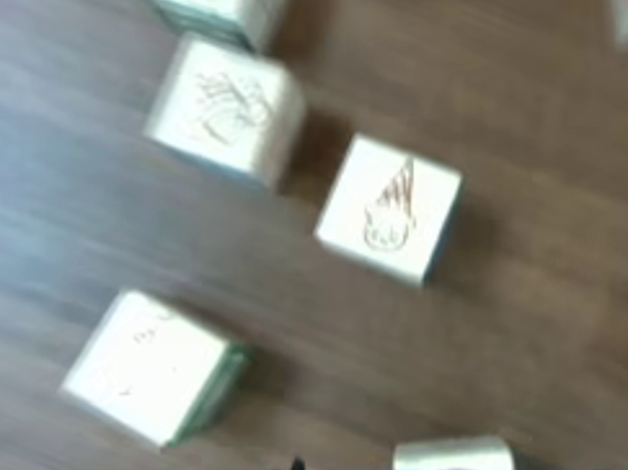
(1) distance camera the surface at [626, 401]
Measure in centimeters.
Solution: 23.5 centimeters
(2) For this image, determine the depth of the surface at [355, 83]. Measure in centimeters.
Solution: 25.9 centimeters
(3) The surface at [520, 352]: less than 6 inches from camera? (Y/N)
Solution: N
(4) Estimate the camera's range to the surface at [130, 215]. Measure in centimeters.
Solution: 26.3 centimeters
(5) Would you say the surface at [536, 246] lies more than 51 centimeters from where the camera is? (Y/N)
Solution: N
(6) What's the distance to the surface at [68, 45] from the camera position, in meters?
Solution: 0.273 meters
